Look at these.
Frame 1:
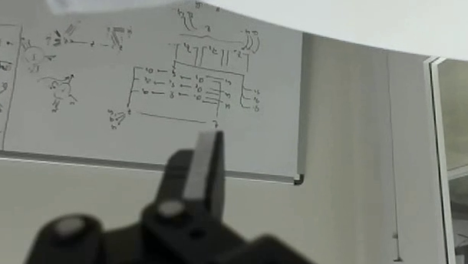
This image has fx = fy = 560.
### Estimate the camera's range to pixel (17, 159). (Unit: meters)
1.33 metres.

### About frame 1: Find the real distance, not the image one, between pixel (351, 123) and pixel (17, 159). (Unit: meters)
0.87 metres.

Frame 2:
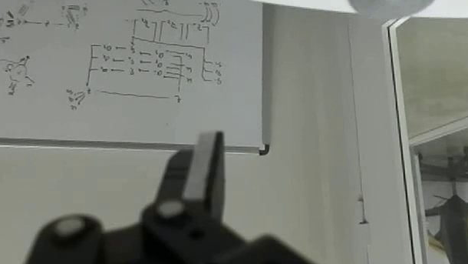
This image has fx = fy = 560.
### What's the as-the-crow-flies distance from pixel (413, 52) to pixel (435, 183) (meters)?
2.16 metres.

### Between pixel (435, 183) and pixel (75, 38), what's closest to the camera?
Pixel (75, 38).

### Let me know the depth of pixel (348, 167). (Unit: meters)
1.48 metres.

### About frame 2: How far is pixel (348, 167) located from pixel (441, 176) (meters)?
3.12 metres.

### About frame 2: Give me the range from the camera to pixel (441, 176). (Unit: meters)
4.30 metres.

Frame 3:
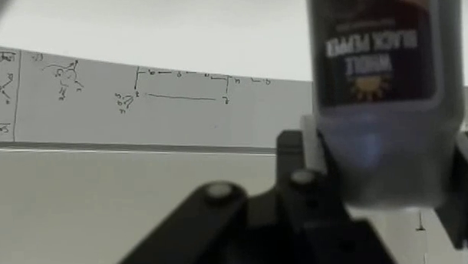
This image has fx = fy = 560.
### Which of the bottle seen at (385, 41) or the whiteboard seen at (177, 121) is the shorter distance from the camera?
The bottle.

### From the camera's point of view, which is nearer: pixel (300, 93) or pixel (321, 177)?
Pixel (321, 177).

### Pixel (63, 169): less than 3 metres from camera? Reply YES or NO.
YES.

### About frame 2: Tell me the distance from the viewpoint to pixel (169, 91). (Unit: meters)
1.45 metres.

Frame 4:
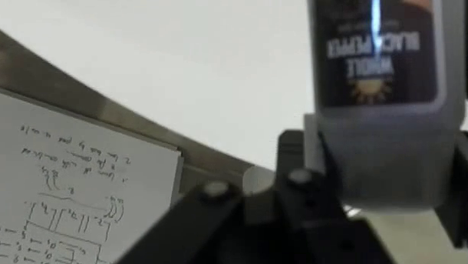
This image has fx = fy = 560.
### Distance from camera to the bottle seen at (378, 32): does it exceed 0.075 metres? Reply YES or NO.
YES.

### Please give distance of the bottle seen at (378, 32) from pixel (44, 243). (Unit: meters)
1.41 metres.

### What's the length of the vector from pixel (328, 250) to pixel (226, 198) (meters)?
0.03 metres.

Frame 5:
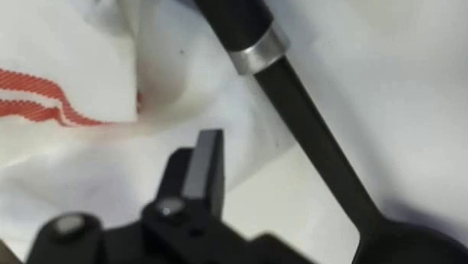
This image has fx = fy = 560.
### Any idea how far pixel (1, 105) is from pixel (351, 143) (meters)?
0.16 metres.

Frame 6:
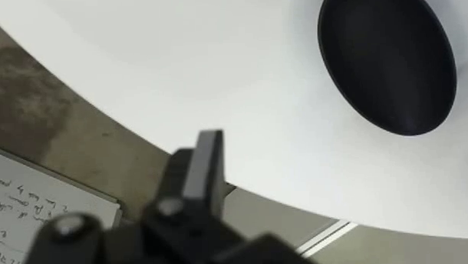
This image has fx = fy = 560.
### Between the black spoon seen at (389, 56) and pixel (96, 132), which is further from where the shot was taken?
Pixel (96, 132).

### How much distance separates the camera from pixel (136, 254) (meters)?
0.11 metres.

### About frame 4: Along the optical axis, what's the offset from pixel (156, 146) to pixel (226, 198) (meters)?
-1.60 metres.

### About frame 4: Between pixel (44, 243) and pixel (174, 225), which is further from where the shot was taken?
Pixel (44, 243).

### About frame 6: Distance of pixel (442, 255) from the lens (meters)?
0.92 metres.

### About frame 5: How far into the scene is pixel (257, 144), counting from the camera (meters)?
0.25 metres.

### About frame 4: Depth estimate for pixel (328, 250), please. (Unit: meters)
0.10 metres.

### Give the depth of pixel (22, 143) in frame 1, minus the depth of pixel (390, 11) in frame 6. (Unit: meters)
1.02 metres.

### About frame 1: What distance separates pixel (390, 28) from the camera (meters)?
0.31 metres.

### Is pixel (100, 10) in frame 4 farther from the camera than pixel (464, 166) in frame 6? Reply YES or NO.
NO.

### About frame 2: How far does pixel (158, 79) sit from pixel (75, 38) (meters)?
0.23 metres.

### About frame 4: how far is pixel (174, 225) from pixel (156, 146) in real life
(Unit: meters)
1.62 metres.

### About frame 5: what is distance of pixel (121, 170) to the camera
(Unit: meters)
0.24 metres.

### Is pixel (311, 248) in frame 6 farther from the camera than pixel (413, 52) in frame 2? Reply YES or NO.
NO.

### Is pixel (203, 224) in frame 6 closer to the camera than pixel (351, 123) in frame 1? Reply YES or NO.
YES.

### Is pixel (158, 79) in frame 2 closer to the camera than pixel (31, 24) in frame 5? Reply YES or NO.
NO.

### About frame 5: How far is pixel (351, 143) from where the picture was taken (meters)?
0.27 metres.

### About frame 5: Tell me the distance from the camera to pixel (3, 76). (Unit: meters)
0.26 metres.

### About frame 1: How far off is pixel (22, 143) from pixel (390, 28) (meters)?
1.18 metres.

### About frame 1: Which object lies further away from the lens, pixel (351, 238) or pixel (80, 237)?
Pixel (351, 238).

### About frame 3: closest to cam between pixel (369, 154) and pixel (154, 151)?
Pixel (369, 154).

